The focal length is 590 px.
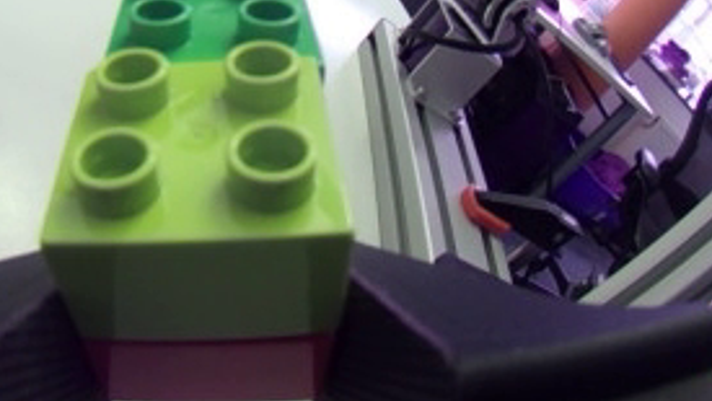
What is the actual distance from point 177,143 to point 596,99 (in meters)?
2.03

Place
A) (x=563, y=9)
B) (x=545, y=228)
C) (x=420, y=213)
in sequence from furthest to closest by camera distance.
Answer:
(x=563, y=9) → (x=545, y=228) → (x=420, y=213)

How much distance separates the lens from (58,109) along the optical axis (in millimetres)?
262

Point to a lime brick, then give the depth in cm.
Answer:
[203,166], 7.1 cm

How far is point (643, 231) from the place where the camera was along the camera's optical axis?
1.83 metres

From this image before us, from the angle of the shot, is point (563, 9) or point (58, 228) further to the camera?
point (563, 9)

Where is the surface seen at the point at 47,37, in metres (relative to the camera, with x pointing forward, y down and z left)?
(0.285, -0.088, 0.170)

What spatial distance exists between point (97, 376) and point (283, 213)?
1.62 inches

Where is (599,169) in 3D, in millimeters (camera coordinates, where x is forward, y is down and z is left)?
(2309, -85, -1021)

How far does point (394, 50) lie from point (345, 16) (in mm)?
116

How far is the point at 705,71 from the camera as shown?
129.87 inches

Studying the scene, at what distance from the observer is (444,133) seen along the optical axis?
45.0 centimetres

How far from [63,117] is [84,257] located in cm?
23.3

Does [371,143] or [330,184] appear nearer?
[330,184]

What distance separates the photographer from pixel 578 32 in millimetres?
1771

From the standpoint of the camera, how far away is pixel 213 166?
7.1 cm

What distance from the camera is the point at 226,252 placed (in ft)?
0.22

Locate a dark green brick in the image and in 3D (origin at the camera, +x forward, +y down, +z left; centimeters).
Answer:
(218, 14), at (9.3, -3.1, 2.2)

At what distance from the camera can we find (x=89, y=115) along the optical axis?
0.07 m
